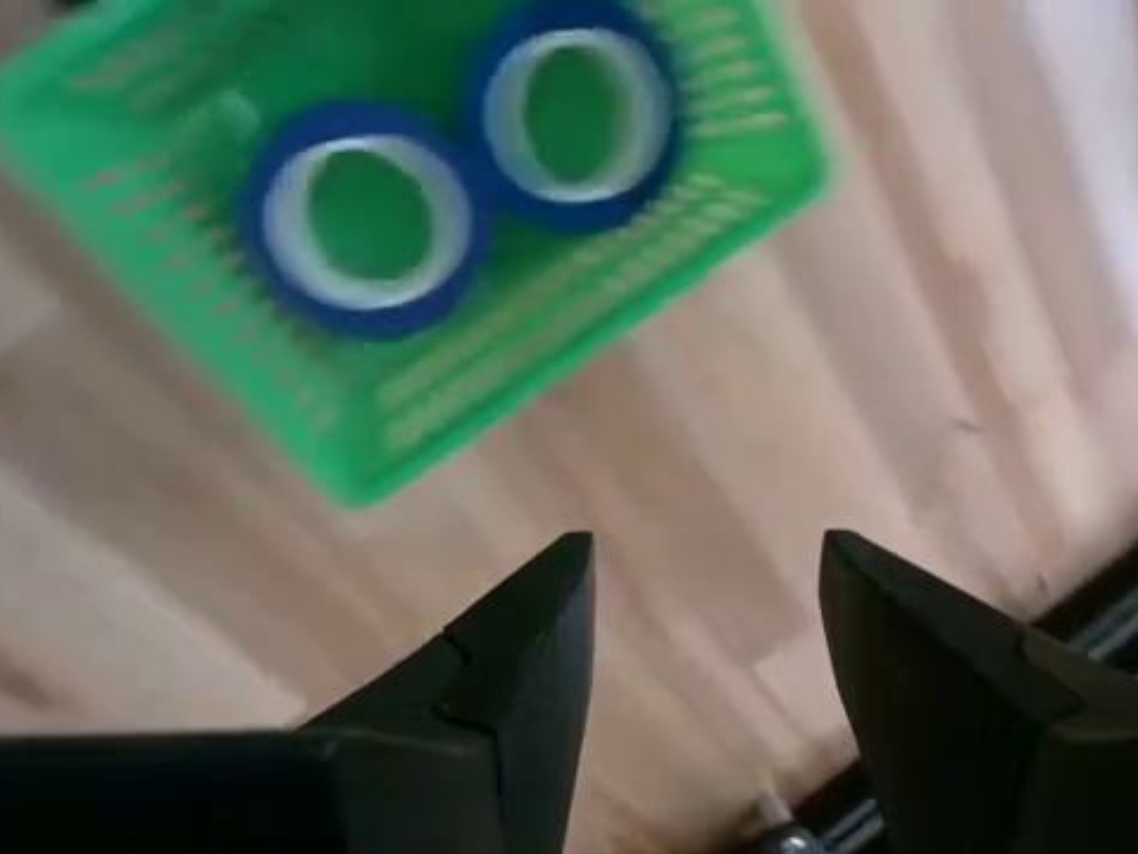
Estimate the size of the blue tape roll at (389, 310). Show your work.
Physical span ≈ 5.8 cm
Edges: (314, 319), (415, 117)
Span in the image = √((415 − 314)² + (319 − 117)²) = 226 px
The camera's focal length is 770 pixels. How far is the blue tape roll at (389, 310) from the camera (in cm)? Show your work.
Depth = focal length × physical span ÷ span in the image = 770 × 5.8 ÷ 226 = 19.8 cm
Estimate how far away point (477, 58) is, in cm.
19.1
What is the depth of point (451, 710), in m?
0.060
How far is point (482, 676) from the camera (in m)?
0.066
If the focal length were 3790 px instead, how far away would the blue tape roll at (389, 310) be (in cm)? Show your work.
Depth = focal length × physical span ÷ span in the image = 3790 × 5.8 ÷ 226 = 97.3 cm
